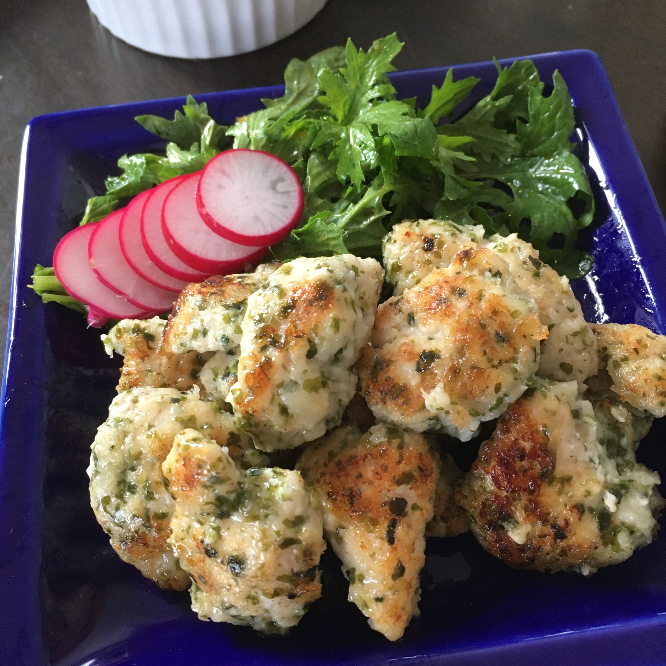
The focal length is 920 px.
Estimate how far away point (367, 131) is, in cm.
28.4
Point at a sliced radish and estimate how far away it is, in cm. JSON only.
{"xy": [249, 196], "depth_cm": 28.5}
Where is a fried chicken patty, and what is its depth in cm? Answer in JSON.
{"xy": [376, 515], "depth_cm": 22.5}
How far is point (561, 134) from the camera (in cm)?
29.8
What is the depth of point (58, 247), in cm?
28.5
